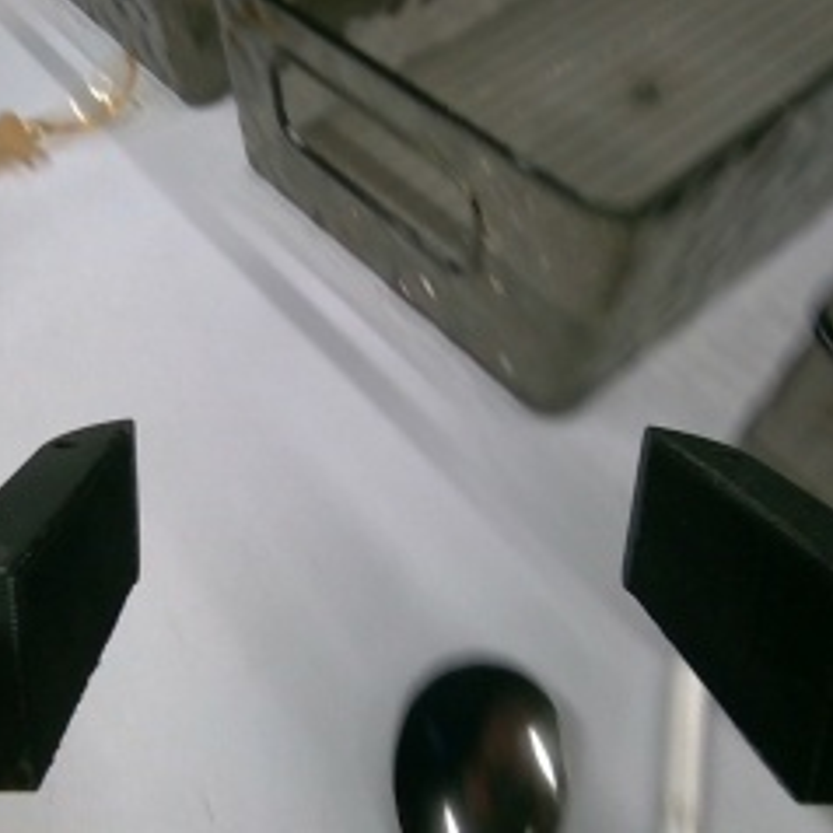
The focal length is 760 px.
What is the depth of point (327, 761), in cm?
16.9
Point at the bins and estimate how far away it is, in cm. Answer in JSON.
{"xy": [477, 218], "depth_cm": 17.6}
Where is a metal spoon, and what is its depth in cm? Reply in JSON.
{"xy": [484, 757], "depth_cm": 15.1}
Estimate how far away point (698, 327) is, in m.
0.220
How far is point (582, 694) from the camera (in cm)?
17.1
